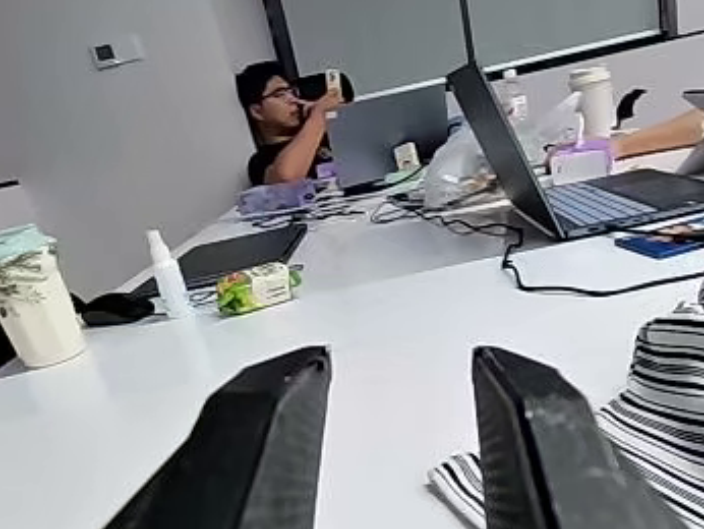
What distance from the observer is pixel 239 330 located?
2.324 ft

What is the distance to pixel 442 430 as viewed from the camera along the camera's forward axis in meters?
0.384

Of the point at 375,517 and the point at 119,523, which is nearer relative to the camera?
the point at 119,523

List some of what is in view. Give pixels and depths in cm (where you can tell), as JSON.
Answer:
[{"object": "laptop", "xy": [578, 192]}, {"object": "cup", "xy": [29, 294], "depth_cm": 69.0}]

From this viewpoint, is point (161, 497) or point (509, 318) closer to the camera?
point (161, 497)

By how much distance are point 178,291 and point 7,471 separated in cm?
31.2

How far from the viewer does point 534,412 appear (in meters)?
0.067

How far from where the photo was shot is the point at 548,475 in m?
0.058

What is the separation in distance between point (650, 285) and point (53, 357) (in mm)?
636

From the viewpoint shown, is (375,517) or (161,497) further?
(375,517)

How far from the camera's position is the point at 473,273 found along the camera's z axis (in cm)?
70.3

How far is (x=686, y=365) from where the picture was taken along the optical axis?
0.312 metres

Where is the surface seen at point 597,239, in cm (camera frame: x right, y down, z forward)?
(29.6, -3.1, 72.4)

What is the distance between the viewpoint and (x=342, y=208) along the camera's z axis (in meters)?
1.357

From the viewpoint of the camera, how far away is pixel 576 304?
21.22 inches

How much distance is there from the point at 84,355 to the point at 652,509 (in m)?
0.790

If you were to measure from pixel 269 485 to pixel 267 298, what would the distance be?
2.287 ft

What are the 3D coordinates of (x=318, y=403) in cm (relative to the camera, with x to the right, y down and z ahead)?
(-0.5, 2.0, 8.8)
